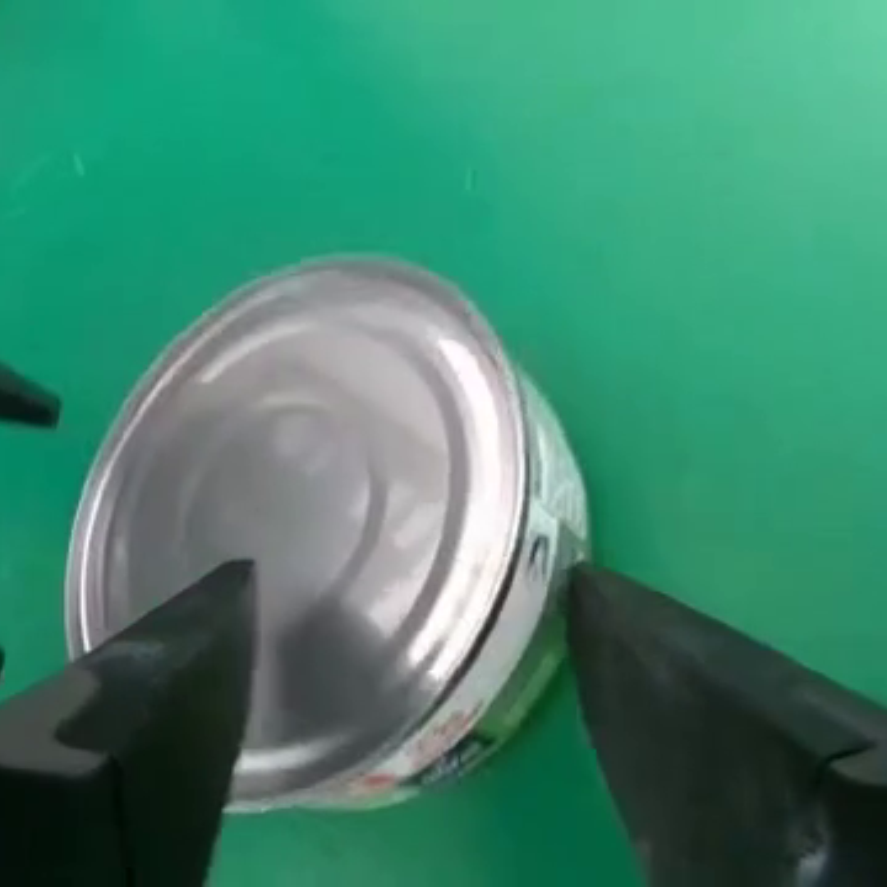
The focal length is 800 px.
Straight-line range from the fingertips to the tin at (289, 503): 2 centimeters.
